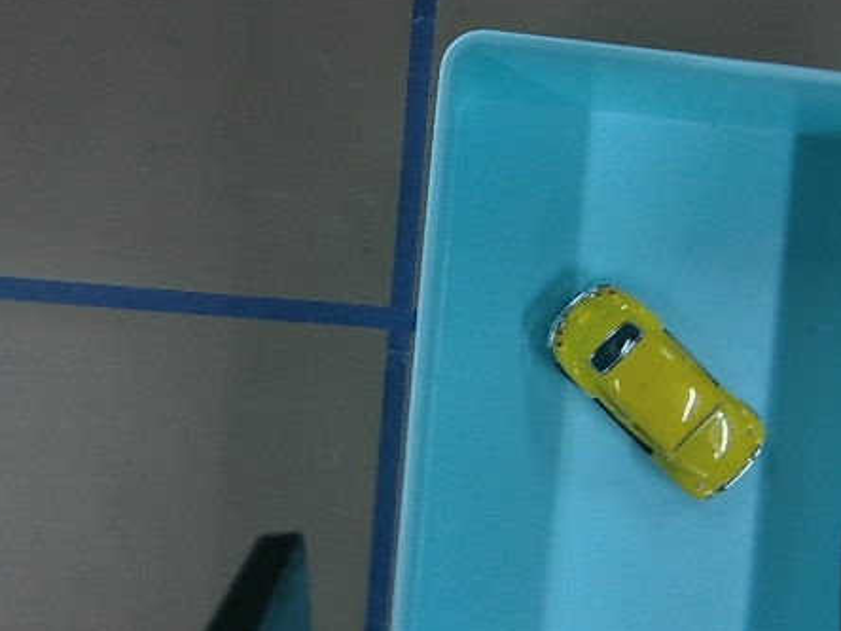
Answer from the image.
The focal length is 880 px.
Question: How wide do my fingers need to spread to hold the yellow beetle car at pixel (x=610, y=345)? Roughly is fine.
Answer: Roughly 43 millimetres.

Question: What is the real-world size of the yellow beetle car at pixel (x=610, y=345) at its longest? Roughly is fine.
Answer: Roughly 108 millimetres.

